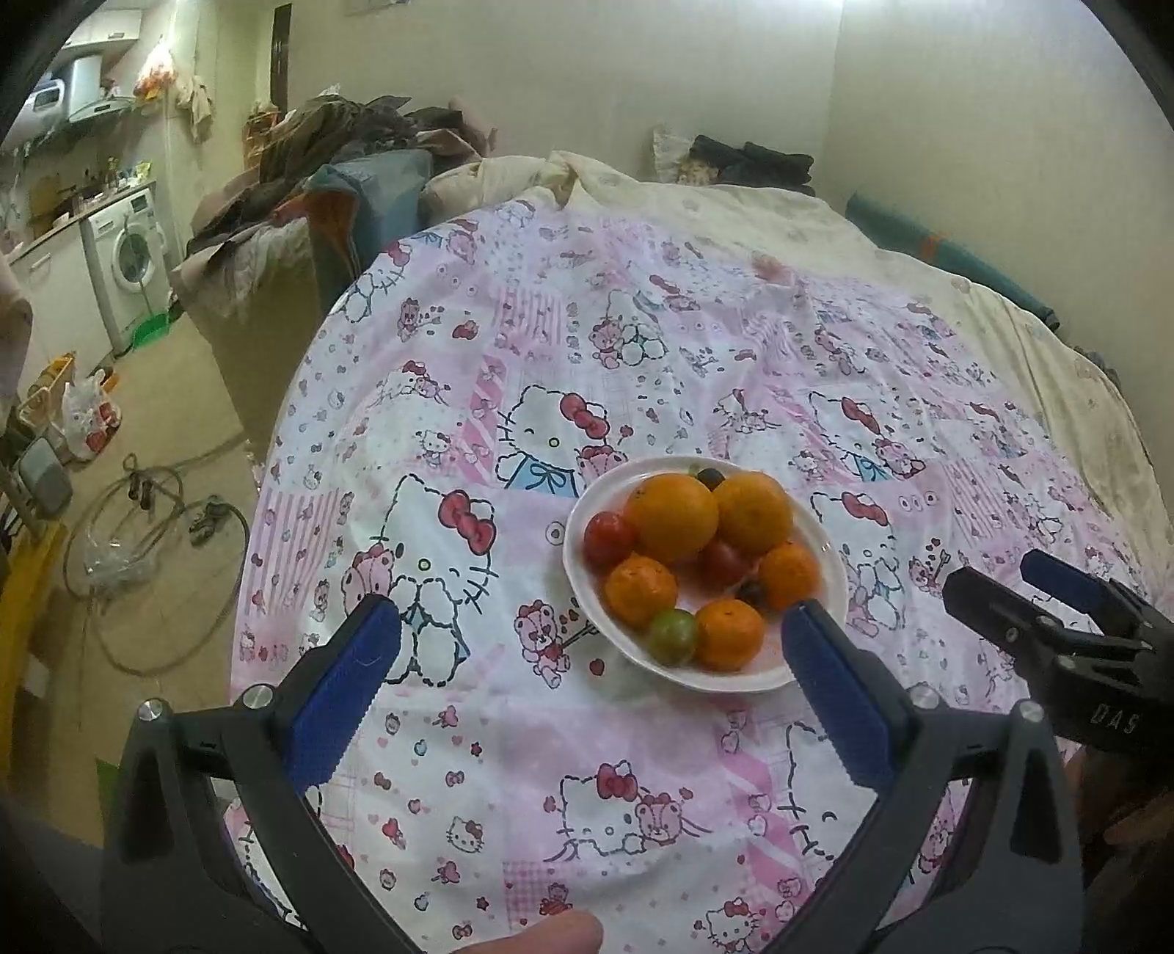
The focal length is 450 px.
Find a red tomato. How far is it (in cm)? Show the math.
Pixel: (609, 538)
Endpoints: (587, 561), (627, 521)
Size in the image = √((627 − 587)² + (561 − 521)²) = 57 px
True size ≈ 3.5 cm
Depth = focal length × true size / size in the image = 450 × 3.5 / 57 = 27.6 cm
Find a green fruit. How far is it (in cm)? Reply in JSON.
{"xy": [670, 641], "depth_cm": 23.0}
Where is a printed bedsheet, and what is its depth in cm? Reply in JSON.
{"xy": [527, 346], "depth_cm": 45.6}
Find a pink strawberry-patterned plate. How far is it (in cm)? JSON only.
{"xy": [768, 674], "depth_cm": 22.6}
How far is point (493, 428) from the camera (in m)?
0.361
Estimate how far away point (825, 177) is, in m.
1.302
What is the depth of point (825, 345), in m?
0.519
